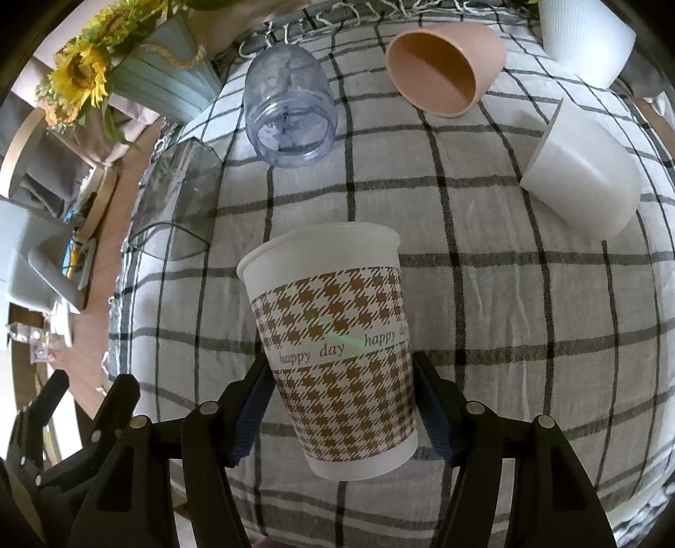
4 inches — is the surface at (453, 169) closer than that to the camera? No
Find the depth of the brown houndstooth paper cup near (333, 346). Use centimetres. 8.0 centimetres
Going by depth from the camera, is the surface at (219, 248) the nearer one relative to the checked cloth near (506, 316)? No
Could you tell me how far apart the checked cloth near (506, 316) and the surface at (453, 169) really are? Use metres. 0.095 metres
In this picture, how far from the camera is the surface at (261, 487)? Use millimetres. 132 millimetres
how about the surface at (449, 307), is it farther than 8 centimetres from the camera Yes
